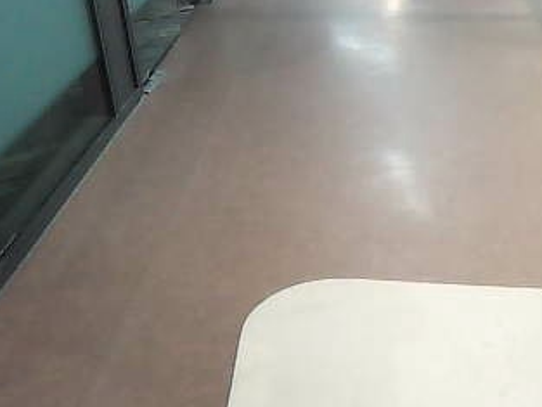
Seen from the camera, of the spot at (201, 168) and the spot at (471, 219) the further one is the spot at (201, 168).
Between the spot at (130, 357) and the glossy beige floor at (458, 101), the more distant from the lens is the glossy beige floor at (458, 101).
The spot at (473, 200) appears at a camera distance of 2.0 m.
